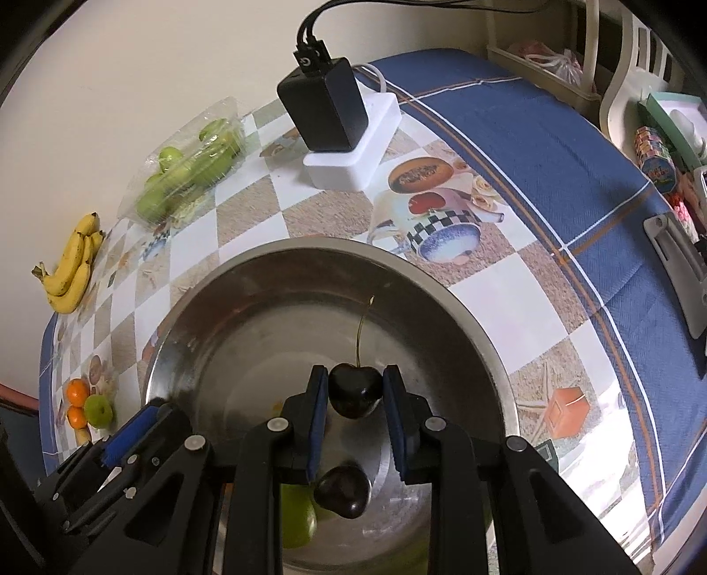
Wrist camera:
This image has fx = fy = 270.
(1) The point at (506,185) and the point at (301,441): which one is nearer to the camera?
Solution: the point at (301,441)
(2) What's the distance from my viewpoint to the point at (235,350)? No need to be exact.
Solution: 18 centimeters
(3) How far does the point at (539,501) lie from the point of view of this shot? No need to be exact.
Solution: 4 centimeters
(4) In this picture, how far from the camera is the point at (248,285)? No need to be exact.
Solution: 17 centimeters
(5) Does the point at (501,276) fall at a range of less than 27 centimeters from the camera? Answer yes or no.
Solution: yes
(6) What is the depth value of the point at (370,450)? No need to be exact.
Solution: 13 centimeters
